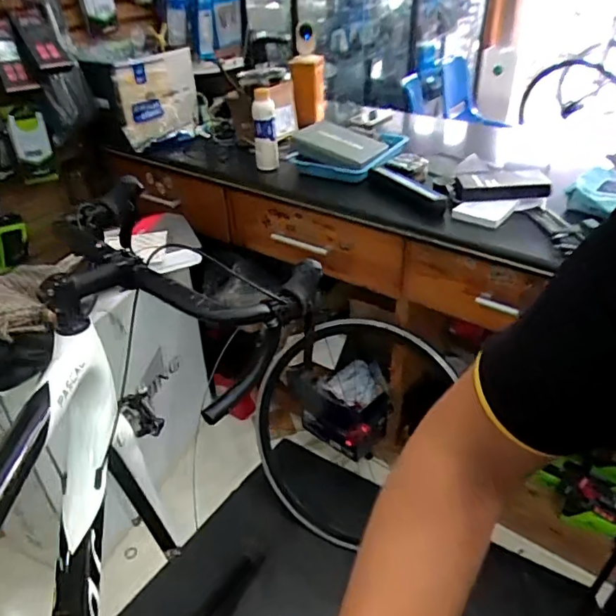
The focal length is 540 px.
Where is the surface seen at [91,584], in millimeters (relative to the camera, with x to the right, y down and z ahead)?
(-276, 352, 682)

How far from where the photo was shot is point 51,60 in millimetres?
1519

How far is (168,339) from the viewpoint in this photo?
5.095 ft

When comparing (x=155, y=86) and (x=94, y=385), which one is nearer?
(x=94, y=385)

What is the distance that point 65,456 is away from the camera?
73.4 centimetres

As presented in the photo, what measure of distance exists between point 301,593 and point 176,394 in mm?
673

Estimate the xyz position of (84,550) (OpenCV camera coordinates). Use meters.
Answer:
(-0.286, 0.311, 0.688)

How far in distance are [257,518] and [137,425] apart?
0.732 metres

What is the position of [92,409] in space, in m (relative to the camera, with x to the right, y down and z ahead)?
(-0.301, 0.142, 0.749)

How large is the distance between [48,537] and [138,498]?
0.728 m

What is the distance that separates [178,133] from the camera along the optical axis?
1.746m

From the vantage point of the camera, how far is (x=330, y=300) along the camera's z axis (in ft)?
5.363

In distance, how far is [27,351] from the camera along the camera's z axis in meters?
1.083

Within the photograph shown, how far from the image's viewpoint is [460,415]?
1.119 feet

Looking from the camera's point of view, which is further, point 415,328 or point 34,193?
point 34,193

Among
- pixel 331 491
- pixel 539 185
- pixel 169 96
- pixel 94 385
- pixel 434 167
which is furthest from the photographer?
pixel 169 96

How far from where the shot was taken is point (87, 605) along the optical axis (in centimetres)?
67.4

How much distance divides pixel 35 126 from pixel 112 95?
246 mm

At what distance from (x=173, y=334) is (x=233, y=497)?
1.646ft

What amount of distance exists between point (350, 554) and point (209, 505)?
1.803 ft

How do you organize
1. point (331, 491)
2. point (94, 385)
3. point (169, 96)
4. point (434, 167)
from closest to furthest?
point (94, 385) < point (434, 167) < point (331, 491) < point (169, 96)

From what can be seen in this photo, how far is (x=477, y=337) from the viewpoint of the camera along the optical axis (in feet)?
5.350

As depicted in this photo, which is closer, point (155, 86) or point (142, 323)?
point (142, 323)
